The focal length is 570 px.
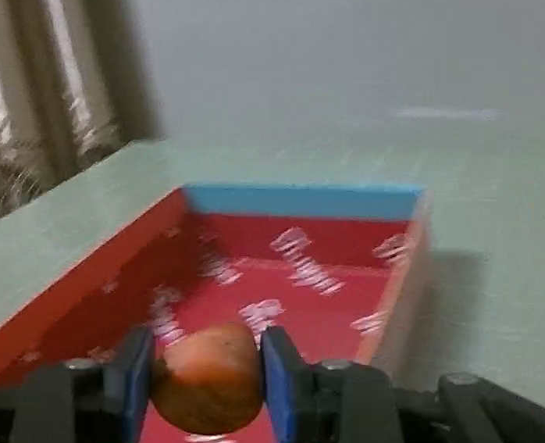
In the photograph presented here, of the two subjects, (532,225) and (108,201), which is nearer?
(532,225)

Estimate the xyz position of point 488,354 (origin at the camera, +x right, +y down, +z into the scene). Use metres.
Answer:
(0.114, 0.070, 0.287)

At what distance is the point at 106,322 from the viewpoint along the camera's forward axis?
33.3cm

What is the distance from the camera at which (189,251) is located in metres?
0.41

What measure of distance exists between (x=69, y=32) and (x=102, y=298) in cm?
51.9

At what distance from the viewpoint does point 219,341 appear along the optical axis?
0.418 feet

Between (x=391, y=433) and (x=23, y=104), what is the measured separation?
772 millimetres

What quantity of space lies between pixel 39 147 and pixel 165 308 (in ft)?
1.61

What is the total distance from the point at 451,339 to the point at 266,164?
337 millimetres

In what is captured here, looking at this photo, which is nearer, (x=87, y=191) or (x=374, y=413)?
(x=374, y=413)

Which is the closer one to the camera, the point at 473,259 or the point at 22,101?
the point at 473,259

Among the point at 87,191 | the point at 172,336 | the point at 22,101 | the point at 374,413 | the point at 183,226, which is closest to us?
the point at 374,413

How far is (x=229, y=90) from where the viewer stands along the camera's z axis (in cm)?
72.4

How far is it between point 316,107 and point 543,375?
46.6 centimetres

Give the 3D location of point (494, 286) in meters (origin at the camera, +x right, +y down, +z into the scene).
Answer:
(0.138, 0.040, 0.340)

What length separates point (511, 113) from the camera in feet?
1.81

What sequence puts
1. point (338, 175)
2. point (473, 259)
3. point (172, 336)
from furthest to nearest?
point (338, 175) > point (473, 259) > point (172, 336)

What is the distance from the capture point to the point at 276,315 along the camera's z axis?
0.35 meters

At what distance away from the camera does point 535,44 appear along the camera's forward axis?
0.51 m

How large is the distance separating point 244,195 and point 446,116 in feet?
0.99

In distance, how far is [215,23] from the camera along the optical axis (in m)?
0.69

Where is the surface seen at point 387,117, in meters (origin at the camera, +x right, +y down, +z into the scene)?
(0.128, -0.113, 0.629)

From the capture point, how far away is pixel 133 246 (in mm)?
357
